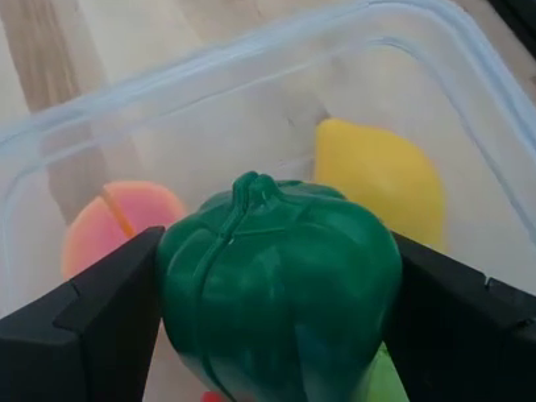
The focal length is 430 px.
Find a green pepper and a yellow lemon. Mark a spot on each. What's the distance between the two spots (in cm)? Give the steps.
Green pepper: pixel (278, 262), depth ≈ 7.2 cm
Yellow lemon: pixel (372, 164), depth ≈ 14.6 cm
Gap in the image plane ≈ 4.5 cm
Depth gap = 14.6 - 7.2 = 7.4 cm
Straight-line distance = √(gap in the image plane² + depth gap²) = √(4.5² + 7.4²) = 8.7 cm
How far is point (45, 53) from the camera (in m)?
0.225
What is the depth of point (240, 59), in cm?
13.6
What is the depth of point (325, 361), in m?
0.072
